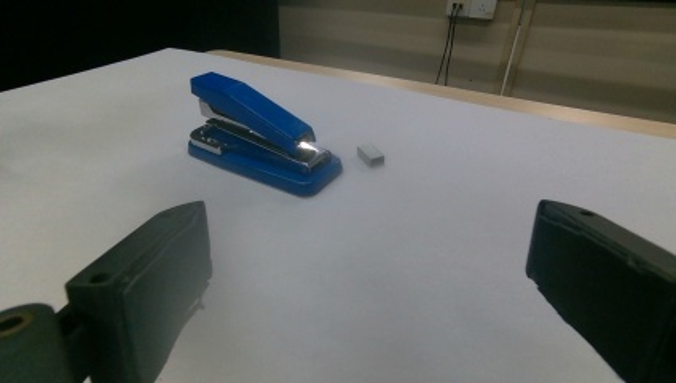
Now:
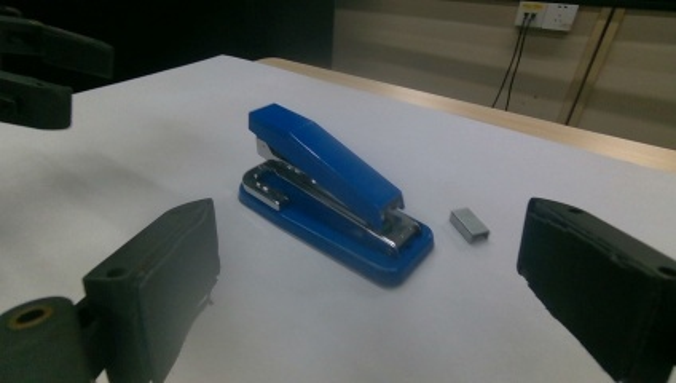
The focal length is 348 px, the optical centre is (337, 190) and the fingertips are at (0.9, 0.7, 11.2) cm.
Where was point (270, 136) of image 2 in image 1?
[208, 96]
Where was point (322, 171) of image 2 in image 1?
[250, 117]
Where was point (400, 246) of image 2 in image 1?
[313, 166]
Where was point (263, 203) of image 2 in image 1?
[208, 151]
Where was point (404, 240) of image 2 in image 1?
[315, 162]
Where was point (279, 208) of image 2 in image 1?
[221, 152]
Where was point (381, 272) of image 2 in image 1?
[299, 185]
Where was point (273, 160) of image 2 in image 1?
[215, 118]
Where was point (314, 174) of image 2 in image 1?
[246, 121]
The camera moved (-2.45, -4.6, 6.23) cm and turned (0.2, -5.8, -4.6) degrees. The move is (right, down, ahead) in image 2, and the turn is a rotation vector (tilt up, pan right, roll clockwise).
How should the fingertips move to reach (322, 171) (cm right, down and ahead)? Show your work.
Match in image 1: (250, 117)
Lens distortion: small
Corrected for the turn = (250, 117) rotated by (-0.2, 5.8, 4.6) degrees = (293, 114)
Shift in y = 114 - 171 = -57 px
Pixels from centre = 114 - 190 = -76 px
Depth = (focal length * move down - pixels from centre * move ahead) / shift = (348 * (-4.6) - (-76) * 6.23) / (-57) = (-1600.8 - (-473.48)) / (-57) = -1127.32 / (-57) = 19.8 cm
Right of the camera = (x - centre x) * depth / focal length = (322 - 337) * 19.8 / 348 = -0.9 cm
Down from the camera = (y - centre y) * depth / focal length = (171 - 190) * 19.8 / 348 = -1.1 cm
Offset = (right, down, depth) - fingertips = (-0.9, -1.1, 19.8) - (0.9, 0.7, 11.2) = (-1.8, -1.8, 8.6) cm
Between the fingers? no
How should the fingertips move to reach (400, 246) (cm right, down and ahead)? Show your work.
Match in image 1: (313, 166)
Lens distortion: small
Corrected for the turn = (313, 166) rotated by (-0.2, 5.8, 4.6) degrees = (350, 167)
Shift in y = 167 - 246 = -79 px
Pixels from centre = 167 - 190 = -23 px
Depth = (focal length * move down - pixels from centre * move ahead) / shift = (348 * (-4.6) - (-23) * 6.23) / (-79) = (-1600.8 - (-143.29)) / (-79) = -1457.51 / (-79) = 18.4 cm
Right of the camera = (x - centre x) * depth / focal length = (400 - 337) * 18.4 / 348 = 3.3 cm
Down from the camera = (y - centre y) * depth / focal length = (246 - 190) * 18.4 / 348 = 3.0 cm
Offset = (right, down, depth) - fingertips = (3.3, 3.0, 18.4) - (0.9, 0.7, 11.2) = (2.4, 2.3, 7.2) cm
Between the fingers? no
